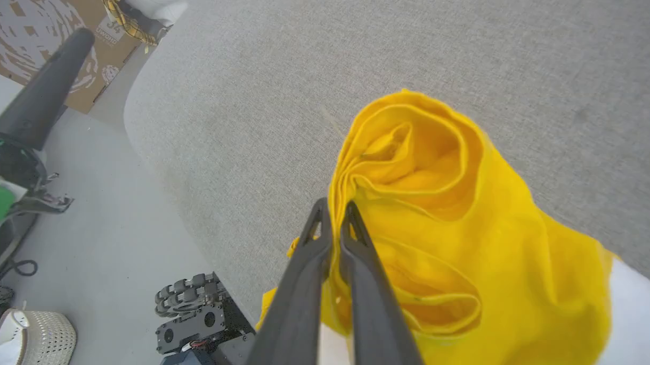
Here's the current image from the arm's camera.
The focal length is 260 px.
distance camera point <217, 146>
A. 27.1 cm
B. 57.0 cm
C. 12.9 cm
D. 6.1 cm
A.

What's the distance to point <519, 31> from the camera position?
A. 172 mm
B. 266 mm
A.

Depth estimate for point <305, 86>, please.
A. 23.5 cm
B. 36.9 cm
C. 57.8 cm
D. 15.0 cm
A.

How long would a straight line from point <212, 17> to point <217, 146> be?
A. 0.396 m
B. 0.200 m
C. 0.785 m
B.

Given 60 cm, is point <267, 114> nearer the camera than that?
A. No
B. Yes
B.

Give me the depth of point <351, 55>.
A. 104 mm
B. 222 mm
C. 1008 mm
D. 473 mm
B.

